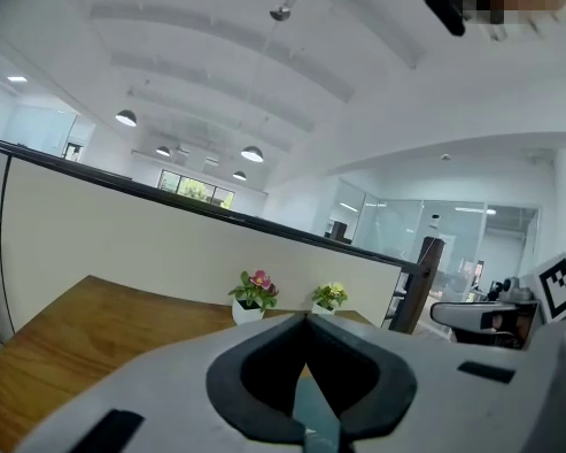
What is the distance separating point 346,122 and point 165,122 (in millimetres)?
5007

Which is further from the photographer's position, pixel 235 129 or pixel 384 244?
pixel 235 129

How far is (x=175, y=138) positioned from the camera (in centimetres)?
480.6

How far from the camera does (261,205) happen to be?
5.420 meters

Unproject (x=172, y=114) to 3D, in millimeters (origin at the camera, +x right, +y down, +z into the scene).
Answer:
(-3113, -3083, 3953)

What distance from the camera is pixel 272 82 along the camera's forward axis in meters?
2.804

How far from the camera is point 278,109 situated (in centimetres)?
350.7

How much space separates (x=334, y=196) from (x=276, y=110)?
7.780 feet

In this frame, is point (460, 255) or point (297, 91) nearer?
point (460, 255)

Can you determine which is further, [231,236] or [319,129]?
[319,129]

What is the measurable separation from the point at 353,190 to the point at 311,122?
6.166 ft

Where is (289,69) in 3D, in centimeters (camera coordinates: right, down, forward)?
(5.5, -278.4, 245.4)

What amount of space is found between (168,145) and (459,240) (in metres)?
7.728

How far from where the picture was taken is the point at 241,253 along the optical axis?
1.658ft

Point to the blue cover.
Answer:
(318,421)

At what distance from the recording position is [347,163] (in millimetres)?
2472

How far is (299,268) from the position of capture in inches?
22.68

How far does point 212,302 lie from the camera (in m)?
0.486
